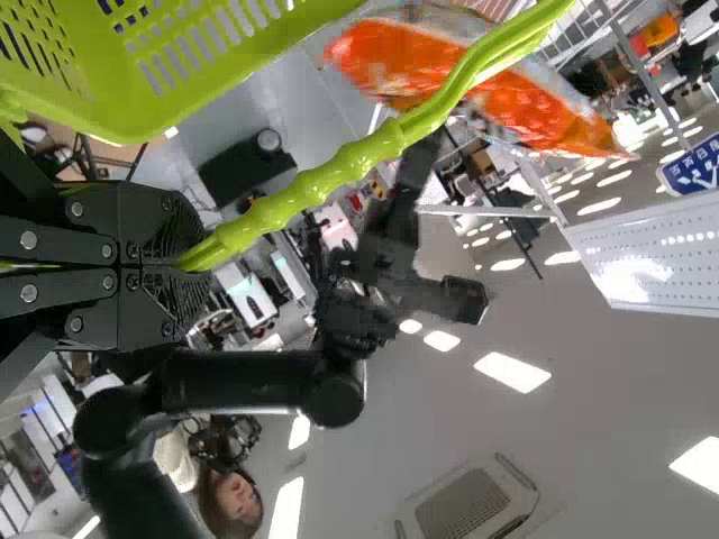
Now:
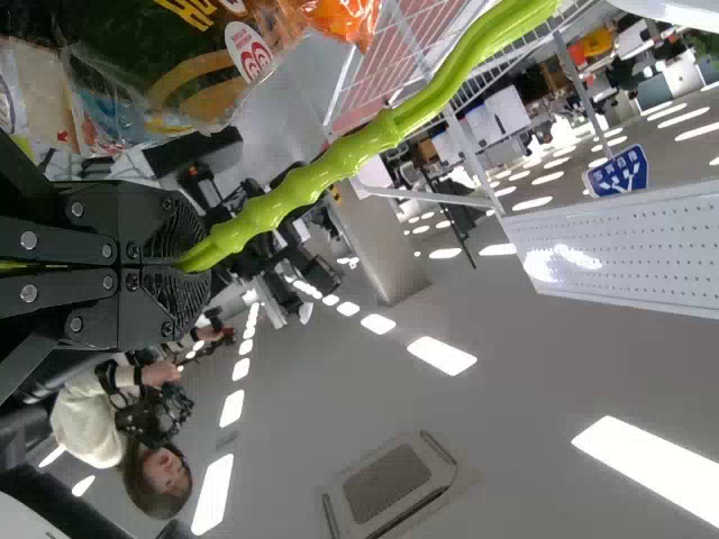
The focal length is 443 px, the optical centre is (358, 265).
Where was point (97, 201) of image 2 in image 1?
on the gripper
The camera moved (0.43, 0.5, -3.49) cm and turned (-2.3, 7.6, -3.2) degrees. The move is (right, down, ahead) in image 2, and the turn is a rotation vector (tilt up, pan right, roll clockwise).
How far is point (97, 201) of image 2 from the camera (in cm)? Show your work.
Same point in image 1: it moves with the camera, so can't triangulate
Depth by eye ~ 14.0 cm
